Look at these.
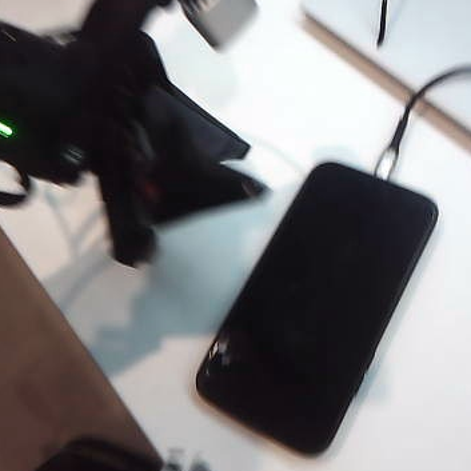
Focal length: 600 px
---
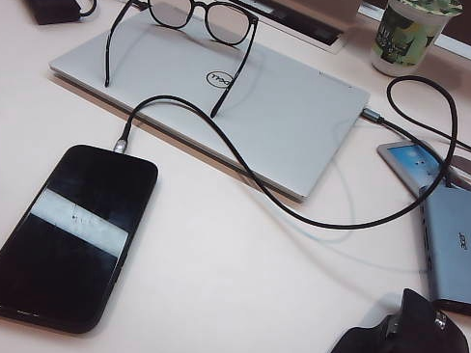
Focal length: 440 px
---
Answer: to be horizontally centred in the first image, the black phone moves left.
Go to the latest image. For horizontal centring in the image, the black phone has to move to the right.
